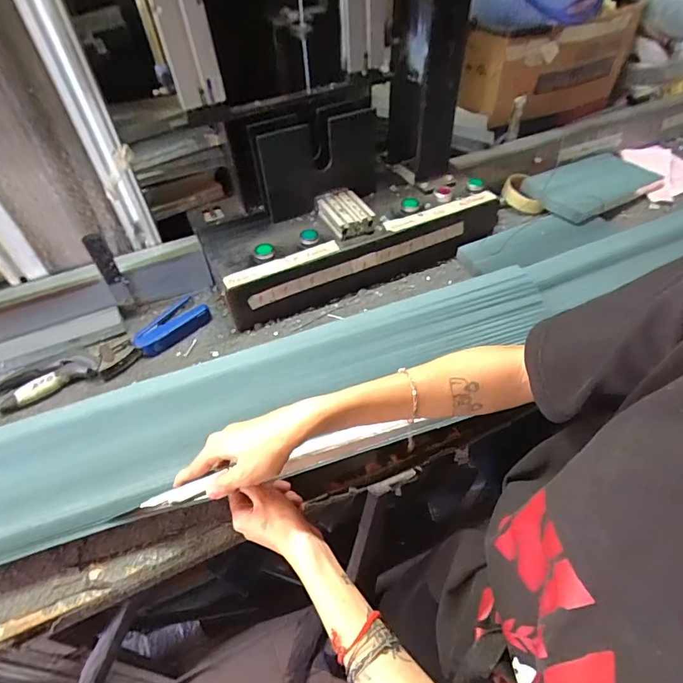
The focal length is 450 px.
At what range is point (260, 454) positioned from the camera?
373 mm

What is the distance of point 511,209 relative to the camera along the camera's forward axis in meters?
0.811

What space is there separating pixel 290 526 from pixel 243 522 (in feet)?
0.184

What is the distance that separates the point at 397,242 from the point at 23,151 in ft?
1.596

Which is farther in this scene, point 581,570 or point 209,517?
point 209,517

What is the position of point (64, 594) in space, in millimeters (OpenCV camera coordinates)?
(-269, 247, 430)

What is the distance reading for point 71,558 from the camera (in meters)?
0.449

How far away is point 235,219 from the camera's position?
734mm

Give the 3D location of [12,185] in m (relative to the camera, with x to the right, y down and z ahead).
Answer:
(-0.400, -0.188, 0.567)

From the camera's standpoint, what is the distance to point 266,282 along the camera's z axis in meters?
0.631

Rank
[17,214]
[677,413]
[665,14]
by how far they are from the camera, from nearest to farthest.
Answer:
1. [677,413]
2. [17,214]
3. [665,14]

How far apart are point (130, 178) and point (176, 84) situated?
0.135 meters

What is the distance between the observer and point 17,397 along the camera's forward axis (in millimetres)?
576

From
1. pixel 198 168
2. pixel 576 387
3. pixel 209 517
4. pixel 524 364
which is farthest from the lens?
pixel 198 168

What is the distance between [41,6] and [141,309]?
36.2 centimetres

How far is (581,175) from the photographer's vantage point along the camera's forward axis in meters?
0.831

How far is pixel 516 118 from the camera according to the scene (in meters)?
0.815

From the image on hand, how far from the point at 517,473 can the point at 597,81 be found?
2.766 ft

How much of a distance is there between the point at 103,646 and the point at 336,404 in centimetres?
64.5

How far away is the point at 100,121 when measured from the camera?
0.565 m

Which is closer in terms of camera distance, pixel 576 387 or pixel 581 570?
pixel 581 570

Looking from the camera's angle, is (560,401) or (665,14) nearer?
(560,401)

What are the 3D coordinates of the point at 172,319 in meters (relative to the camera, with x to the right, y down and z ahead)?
(-0.241, -0.030, 0.654)
